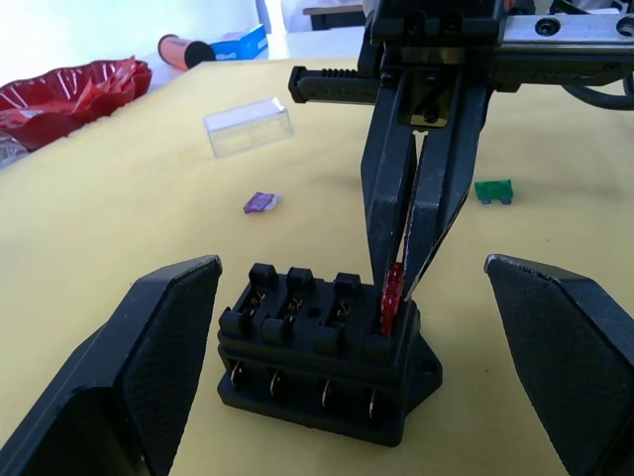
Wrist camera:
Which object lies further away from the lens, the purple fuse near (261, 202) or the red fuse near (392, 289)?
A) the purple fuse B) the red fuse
A
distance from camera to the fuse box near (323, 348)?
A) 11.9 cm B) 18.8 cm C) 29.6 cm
A
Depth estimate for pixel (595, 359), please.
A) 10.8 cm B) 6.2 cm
B
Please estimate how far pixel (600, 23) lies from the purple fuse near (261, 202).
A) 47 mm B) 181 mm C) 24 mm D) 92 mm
B
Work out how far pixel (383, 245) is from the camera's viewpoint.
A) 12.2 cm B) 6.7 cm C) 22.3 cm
A
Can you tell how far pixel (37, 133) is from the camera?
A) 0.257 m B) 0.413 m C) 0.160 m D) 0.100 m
B
